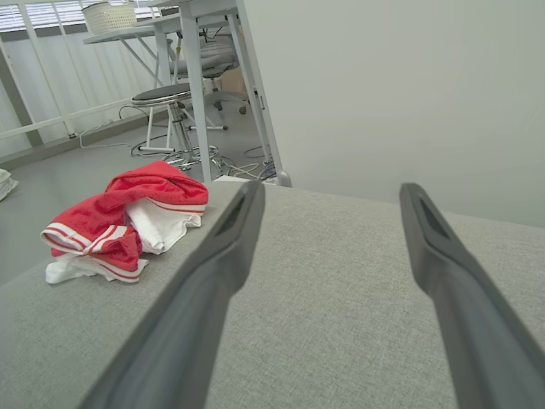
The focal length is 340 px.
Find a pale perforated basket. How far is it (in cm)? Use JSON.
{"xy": [108, 17], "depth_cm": 187.8}
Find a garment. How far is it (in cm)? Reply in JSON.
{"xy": [151, 203], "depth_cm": 45.4}
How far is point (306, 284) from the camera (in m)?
0.328
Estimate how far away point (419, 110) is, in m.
0.613
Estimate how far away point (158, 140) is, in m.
2.462
